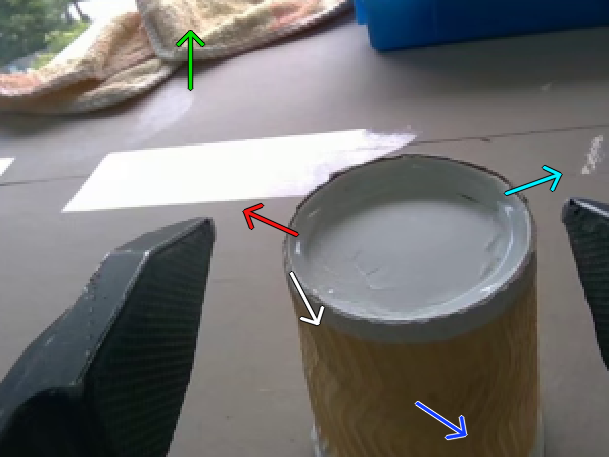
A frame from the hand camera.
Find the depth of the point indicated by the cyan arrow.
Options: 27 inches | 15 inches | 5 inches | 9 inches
9 inches
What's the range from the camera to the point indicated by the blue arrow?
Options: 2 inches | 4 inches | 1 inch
4 inches
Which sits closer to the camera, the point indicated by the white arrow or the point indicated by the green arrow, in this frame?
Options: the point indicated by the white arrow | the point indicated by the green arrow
the point indicated by the white arrow
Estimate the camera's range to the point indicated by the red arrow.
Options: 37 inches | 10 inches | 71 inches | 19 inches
10 inches
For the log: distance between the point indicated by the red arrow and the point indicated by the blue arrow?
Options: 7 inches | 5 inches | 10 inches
7 inches
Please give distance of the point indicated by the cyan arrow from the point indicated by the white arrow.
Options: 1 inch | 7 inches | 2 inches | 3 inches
7 inches
